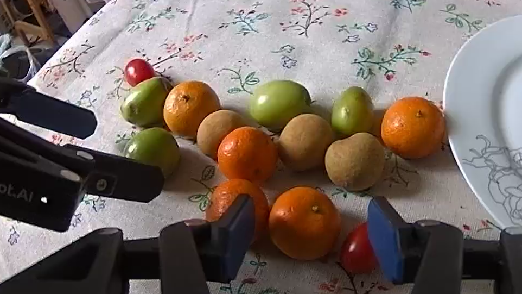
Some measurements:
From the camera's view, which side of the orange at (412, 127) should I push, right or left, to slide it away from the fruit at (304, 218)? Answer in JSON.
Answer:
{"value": "left"}
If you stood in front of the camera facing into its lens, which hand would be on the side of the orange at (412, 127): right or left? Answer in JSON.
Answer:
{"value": "left"}
